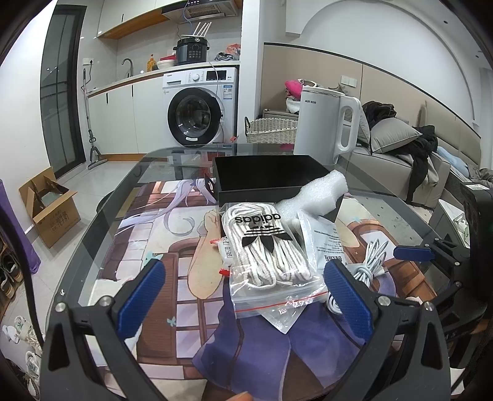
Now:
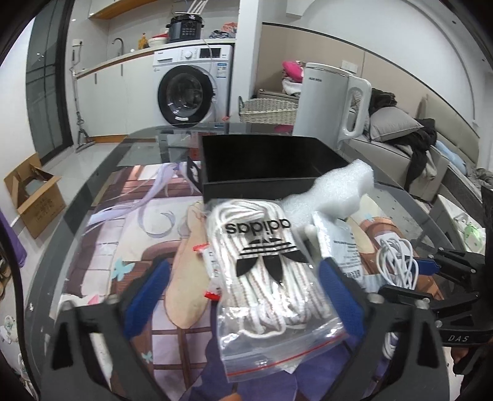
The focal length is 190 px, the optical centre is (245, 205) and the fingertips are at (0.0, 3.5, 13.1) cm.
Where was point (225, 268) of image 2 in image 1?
[235, 244]
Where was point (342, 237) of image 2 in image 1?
[324, 229]
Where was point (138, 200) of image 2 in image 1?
[162, 209]
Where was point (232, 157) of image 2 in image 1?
[239, 174]
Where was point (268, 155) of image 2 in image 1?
[267, 170]
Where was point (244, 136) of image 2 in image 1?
[249, 157]
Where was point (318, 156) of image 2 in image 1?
[309, 170]
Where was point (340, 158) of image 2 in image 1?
[326, 171]
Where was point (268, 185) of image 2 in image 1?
[266, 192]
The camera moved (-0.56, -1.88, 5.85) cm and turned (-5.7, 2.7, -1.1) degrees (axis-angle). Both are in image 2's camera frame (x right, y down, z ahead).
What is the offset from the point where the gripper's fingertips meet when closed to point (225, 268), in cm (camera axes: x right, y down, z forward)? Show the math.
In image 1: (235, 244)
Lens distortion: small
Without the rotation = (235, 244) rotated by (5.7, -2.7, 1.1) degrees = (226, 224)
Shift in y = 224 − 268 = -44 px
Pixels from centre = 224 − 205 = 19 px
Depth = (focal length × move down − pixels from centre × move ahead) ÷ shift = (190 × (-1.88) − 19 × 5.85) ÷ (-44) = (-357.2 − 111.15) ÷ (-44) = -468.35 ÷ (-44) = 10.6 cm
Right of the camera ≈ -1.2 cm
Down from the camera ≈ 3.7 cm
From the fingertips = (right, down, depth) − fingertips = (-1.2, 3.7, 10.6) − (0.0, 3.5, 13.1) = (-1.2, 0.2, -2.5) cm
Is that point where the fingertips would close? yes
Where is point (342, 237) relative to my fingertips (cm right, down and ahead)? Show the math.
In image 1: (324, 229)
Lens distortion: too large to triangulate
Depth by eye ≈ 14.8 cm
Right of the camera ≈ 8.4 cm
Down from the camera ≈ 2.8 cm
From the fingertips = (right, down, depth) − fingertips = (8.4, 2.8, 14.8) − (0.0, 3.5, 13.1) = (8.4, -0.7, 1.7) cm
Is that point where the fingertips would close? no
